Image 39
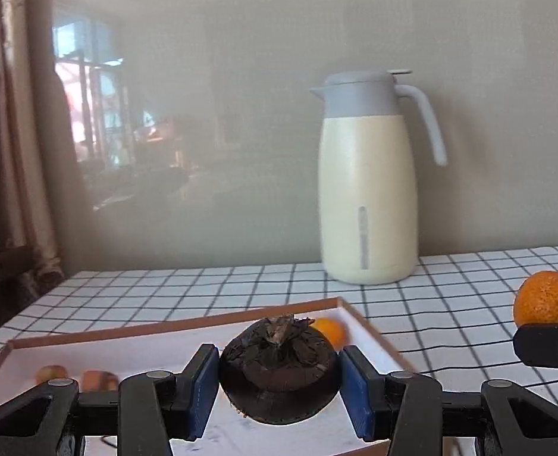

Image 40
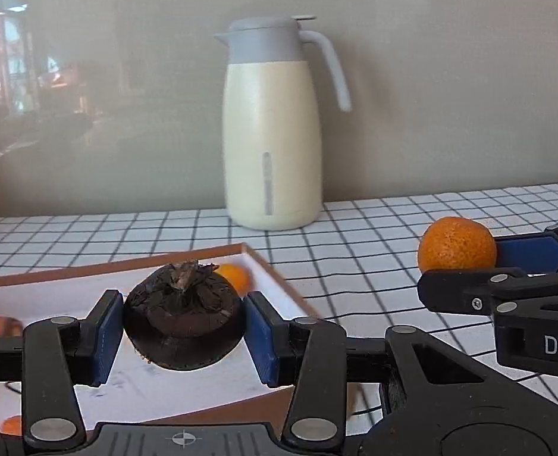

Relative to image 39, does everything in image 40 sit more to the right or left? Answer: left
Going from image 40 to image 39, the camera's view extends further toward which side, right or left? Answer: left
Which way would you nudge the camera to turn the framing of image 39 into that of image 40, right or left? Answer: right
